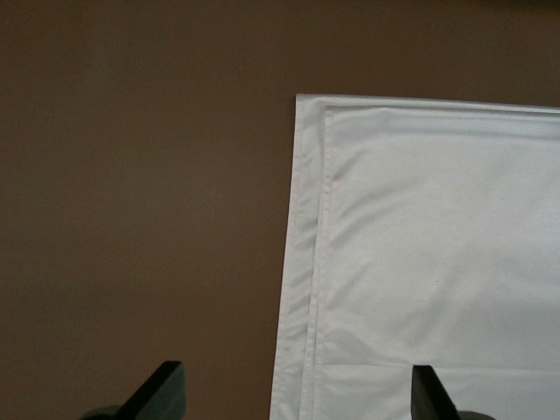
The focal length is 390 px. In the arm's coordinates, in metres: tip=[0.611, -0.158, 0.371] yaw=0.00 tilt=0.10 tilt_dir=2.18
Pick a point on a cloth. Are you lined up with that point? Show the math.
Cloth: pixel (463, 237)
Where the gripper would land: (331, 279)
Error right in the picture: about 0.179 m
Error up in the picture: about 0.054 m
Picture right, in the arm's axes = (cos(yaw), sin(yaw)) = (cos(0.00), sin(0.00)) = (1.000, 0.000)
Picture up, in the arm's axes = (-sin(yaw), cos(yaw)) = (0.000, 1.000)
Move = error right * picture right + error up * picture up = 0.179 * (1.000, 0.000) + 0.054 * (0.000, 1.000) = (0.179, 0.054) m
New position = tip + move = (0.611, -0.158) + (0.179, 0.054) = (0.790, -0.104) m
Distance to move = sqrt(0.179^2 + 0.054^2) = 0.187 m
Lined up (within 0.02 m)? 0.187 >= 0.02, so no
